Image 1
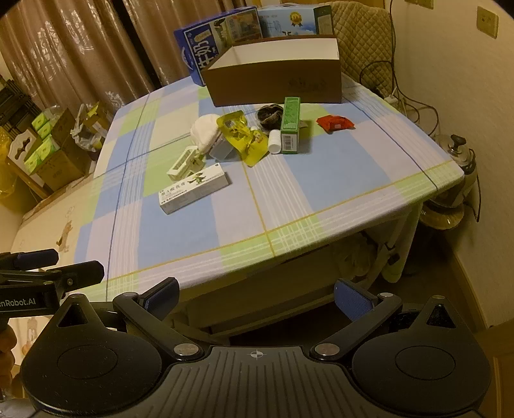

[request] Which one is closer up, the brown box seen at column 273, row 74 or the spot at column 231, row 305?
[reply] The brown box seen at column 273, row 74.
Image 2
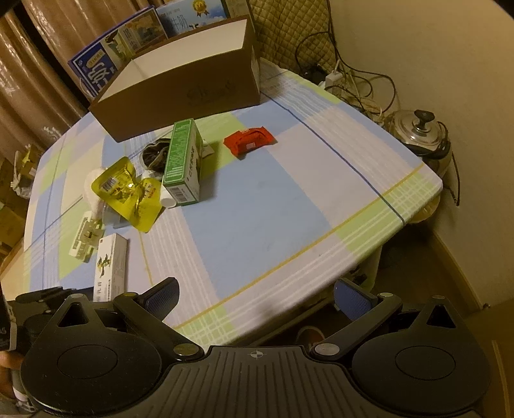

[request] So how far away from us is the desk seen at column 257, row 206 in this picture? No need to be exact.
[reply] Approx. 30 cm.
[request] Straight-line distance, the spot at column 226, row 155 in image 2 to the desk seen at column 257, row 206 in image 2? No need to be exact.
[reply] Approx. 11 cm.
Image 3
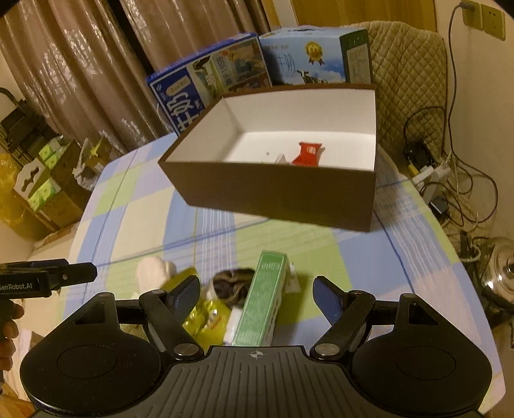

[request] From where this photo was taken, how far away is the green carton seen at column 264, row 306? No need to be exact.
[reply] Approx. 24 cm.
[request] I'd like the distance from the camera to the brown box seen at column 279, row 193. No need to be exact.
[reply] Approx. 33 cm.
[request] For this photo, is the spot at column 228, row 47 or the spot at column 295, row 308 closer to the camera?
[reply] The spot at column 295, row 308.
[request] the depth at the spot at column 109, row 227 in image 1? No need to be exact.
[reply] Approx. 44 cm.
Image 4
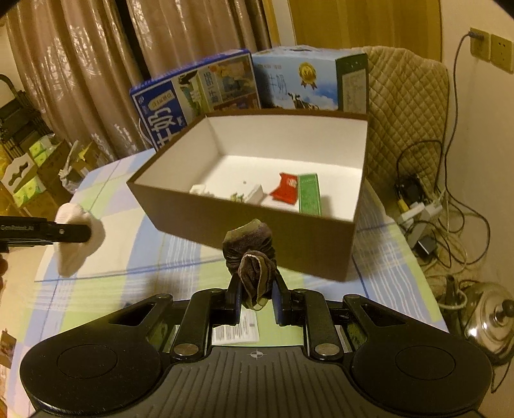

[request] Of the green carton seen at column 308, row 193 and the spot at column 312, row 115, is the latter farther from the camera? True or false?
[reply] True.
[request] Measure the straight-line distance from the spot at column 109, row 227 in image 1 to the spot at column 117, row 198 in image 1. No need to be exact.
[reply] Approx. 8 cm.
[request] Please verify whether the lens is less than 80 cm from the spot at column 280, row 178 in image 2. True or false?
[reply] True.
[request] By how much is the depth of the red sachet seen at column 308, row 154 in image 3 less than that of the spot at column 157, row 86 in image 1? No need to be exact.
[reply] 114 cm.
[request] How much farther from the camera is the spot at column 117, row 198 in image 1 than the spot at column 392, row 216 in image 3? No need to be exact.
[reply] 16 cm.
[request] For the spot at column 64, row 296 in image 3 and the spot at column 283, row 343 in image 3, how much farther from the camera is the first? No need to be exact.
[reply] Approx. 16 cm.
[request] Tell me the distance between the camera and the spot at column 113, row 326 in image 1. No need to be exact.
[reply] Approx. 8 cm.
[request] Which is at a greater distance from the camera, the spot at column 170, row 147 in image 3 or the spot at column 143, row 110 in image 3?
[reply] The spot at column 143, row 110 in image 3.
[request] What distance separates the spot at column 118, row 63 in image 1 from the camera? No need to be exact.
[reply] Approx. 125 cm.
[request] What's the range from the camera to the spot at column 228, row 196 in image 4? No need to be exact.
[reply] Approx. 45 cm.
